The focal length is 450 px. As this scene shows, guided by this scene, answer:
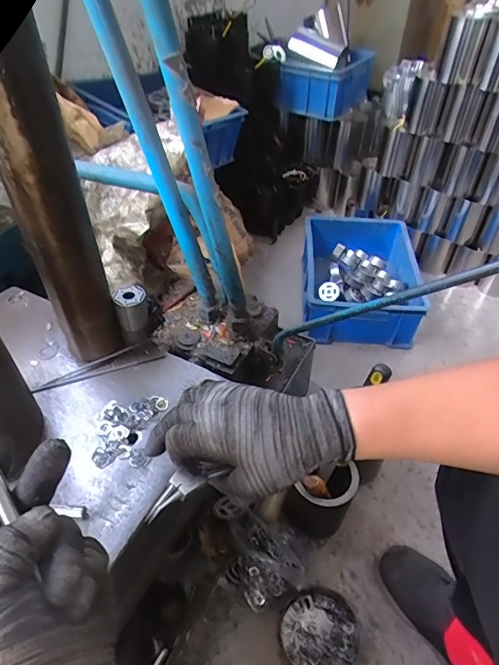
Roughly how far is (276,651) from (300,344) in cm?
49.8

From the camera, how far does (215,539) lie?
2.544 feet

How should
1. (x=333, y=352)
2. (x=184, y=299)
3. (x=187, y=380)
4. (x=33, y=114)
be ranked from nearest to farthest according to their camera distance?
(x=33, y=114)
(x=187, y=380)
(x=184, y=299)
(x=333, y=352)

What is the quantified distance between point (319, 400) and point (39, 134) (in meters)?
0.323

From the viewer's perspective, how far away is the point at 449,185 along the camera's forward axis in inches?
54.02

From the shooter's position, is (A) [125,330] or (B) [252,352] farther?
(B) [252,352]

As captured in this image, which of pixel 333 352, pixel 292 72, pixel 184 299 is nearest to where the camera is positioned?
pixel 184 299

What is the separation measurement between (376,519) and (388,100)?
150.1 centimetres

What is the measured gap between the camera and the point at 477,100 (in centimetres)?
115.1

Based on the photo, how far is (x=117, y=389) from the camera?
1.672ft

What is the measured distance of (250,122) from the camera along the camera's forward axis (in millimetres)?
1388

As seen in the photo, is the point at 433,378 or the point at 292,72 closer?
the point at 433,378

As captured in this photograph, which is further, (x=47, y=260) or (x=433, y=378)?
(x=47, y=260)

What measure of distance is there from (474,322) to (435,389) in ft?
3.149

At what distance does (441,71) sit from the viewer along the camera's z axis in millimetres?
1172

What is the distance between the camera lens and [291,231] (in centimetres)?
162.4

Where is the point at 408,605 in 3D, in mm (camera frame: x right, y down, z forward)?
(259, 447, 722)

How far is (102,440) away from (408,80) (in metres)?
1.640

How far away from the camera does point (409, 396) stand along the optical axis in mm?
372

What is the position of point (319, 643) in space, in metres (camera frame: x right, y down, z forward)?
(0.110, 0.491, 0.693)

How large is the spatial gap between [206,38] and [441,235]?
0.890 meters

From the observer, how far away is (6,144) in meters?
0.356

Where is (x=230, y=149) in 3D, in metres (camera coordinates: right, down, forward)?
(-0.054, -0.528, 1.293)
